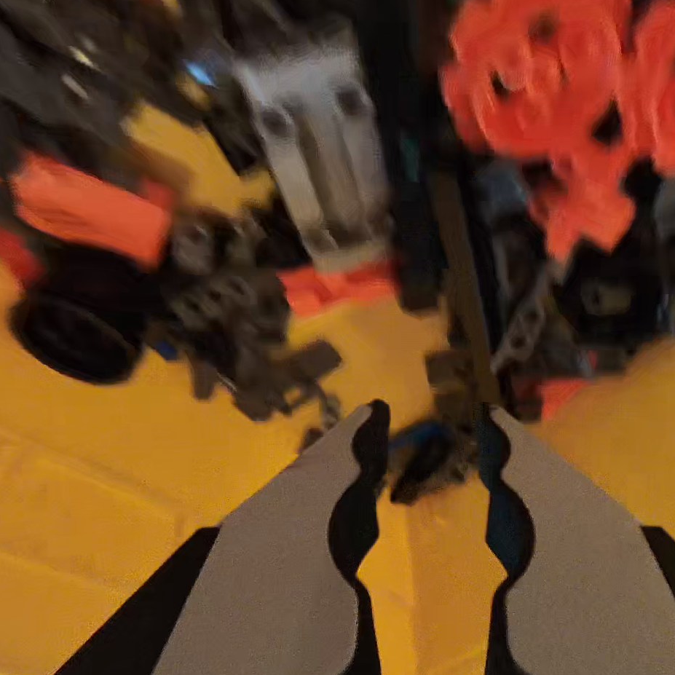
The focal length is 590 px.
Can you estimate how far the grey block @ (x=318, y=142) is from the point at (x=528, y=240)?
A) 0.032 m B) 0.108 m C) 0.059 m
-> C
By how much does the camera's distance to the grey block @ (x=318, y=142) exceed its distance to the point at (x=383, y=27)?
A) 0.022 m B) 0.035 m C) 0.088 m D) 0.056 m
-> A
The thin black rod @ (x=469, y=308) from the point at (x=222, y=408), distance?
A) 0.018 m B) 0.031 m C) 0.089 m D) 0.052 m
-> C
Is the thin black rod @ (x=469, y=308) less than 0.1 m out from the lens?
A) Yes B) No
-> B
